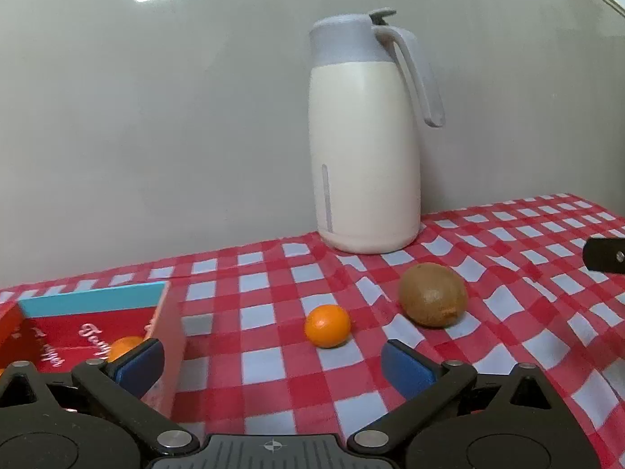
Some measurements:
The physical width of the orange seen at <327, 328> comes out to 3.2 centimeters.
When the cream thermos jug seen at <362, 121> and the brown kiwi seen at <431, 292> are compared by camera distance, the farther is the cream thermos jug.
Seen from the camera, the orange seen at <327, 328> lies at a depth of 22.5 centimeters.
